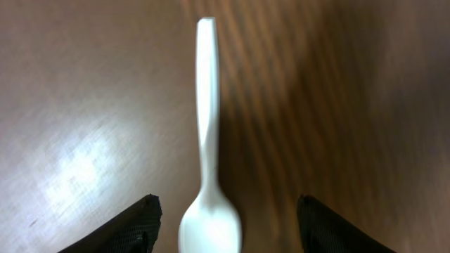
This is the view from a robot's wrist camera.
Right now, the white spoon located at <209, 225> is 61 mm from the gripper tips.
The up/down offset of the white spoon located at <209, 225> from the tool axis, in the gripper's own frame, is 50 mm down.
